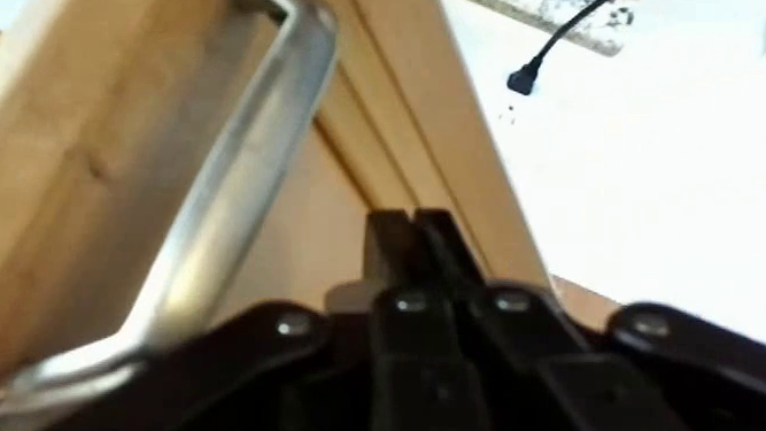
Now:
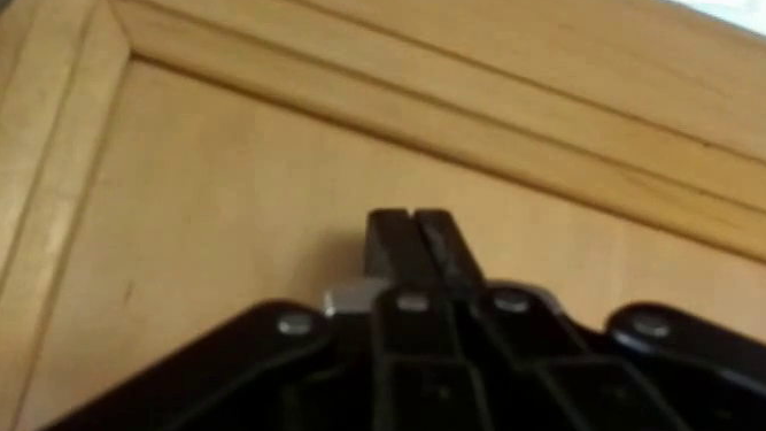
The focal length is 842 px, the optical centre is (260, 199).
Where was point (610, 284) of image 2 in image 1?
hidden
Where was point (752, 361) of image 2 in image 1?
on the gripper
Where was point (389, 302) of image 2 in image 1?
on the gripper
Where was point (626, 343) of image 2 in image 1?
on the gripper
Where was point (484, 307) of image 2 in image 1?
on the gripper
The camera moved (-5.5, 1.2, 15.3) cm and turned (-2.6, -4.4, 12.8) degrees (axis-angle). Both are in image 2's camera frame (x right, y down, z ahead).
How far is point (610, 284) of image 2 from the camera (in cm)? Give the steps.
Same point in image 1: hidden, so can't triangulate
Depth by eye: about 20.1 cm
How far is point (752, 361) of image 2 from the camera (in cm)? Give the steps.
Same point in image 1: it moves with the camera, so can't triangulate
Depth by eye: about 11.2 cm
